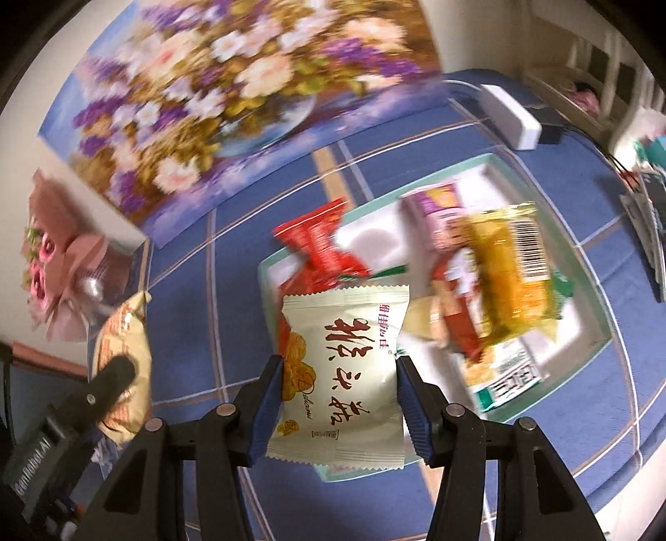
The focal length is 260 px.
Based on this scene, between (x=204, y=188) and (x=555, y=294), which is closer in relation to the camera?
(x=555, y=294)

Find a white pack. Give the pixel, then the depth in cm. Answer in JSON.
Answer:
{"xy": [344, 375], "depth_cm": 10.1}

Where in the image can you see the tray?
(600, 329)

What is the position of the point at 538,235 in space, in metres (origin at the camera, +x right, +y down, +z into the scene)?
(0.147, -0.042, 0.141)

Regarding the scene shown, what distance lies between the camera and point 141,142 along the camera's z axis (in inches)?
9.77

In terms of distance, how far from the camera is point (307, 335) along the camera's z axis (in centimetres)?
11.0

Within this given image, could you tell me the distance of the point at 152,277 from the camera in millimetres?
411

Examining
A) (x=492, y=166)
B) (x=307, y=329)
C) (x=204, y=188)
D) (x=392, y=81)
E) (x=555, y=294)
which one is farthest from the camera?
(x=204, y=188)

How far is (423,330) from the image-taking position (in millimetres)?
192

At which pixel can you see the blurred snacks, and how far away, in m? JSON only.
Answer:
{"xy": [500, 283], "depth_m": 0.156}

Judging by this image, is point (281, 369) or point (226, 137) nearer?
point (281, 369)

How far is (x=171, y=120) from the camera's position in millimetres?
241

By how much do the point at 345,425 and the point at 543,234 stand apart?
0.840 feet

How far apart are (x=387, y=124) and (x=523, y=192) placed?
0.225m

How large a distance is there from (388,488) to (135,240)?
26.69 inches

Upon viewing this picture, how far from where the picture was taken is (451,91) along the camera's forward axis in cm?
29.9

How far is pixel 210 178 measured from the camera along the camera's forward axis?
343 mm

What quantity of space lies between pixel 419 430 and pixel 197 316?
342 millimetres

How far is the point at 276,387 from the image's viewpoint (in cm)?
9.6

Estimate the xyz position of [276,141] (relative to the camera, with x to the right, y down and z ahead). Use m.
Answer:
(-0.089, -0.222, 0.320)
